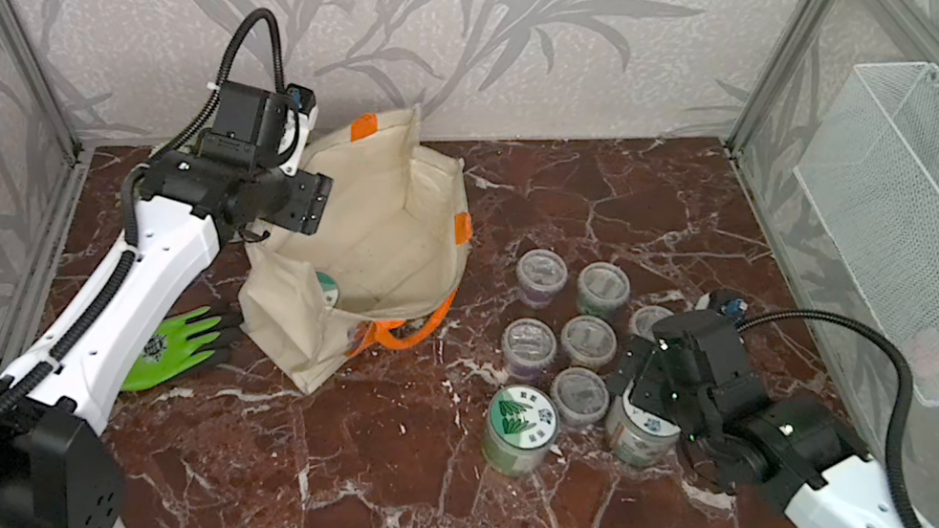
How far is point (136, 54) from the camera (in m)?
1.132
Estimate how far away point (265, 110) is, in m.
0.642
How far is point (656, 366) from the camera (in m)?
0.715
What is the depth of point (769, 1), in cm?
106.9
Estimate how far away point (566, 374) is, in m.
0.893
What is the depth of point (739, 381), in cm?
59.2
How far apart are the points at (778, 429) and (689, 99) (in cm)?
79.6
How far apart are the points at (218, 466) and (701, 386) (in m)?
0.575
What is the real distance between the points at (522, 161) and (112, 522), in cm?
89.7
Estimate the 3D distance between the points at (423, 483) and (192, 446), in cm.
29.4
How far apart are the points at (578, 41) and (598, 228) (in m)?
0.299
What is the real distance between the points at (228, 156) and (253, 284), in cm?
28.2
